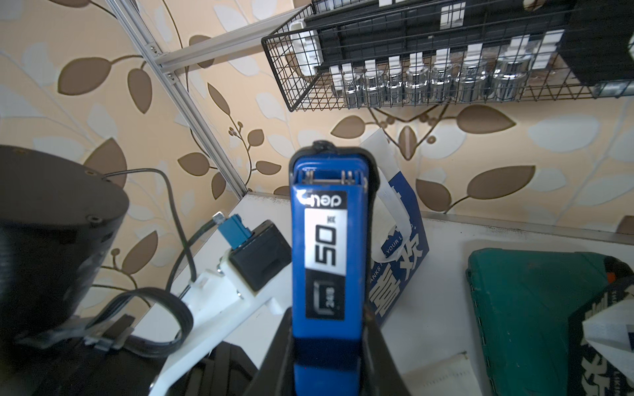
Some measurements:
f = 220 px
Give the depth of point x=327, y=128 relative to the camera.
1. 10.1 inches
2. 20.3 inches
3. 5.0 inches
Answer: 2. 20.3 inches
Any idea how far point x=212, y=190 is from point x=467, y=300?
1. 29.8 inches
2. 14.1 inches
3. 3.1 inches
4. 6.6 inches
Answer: 1. 29.8 inches
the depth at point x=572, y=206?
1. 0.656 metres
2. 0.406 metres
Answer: 2. 0.406 metres
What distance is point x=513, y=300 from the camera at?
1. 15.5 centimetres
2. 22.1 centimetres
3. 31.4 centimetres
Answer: 3. 31.4 centimetres
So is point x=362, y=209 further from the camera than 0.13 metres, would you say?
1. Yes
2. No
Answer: 2. No
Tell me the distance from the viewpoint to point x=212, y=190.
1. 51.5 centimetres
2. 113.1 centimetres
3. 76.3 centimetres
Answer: 3. 76.3 centimetres
